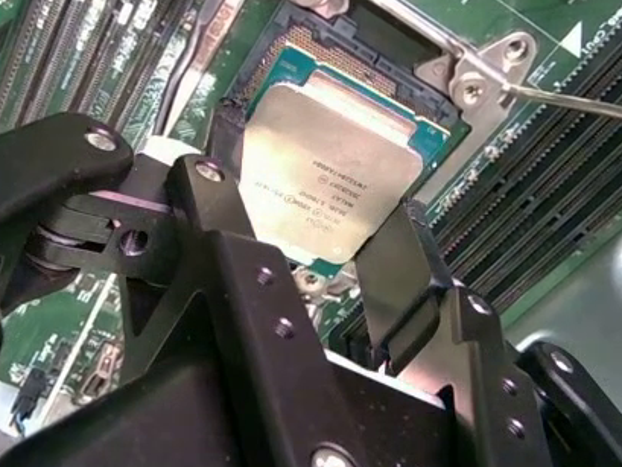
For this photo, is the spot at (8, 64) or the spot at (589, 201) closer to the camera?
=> The spot at (8, 64).
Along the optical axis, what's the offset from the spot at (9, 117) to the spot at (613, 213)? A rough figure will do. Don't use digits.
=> Twenty-three millimetres.
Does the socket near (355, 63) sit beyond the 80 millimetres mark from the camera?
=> Yes.
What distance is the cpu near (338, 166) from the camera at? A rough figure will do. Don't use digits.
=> One hundred fifty-one millimetres.
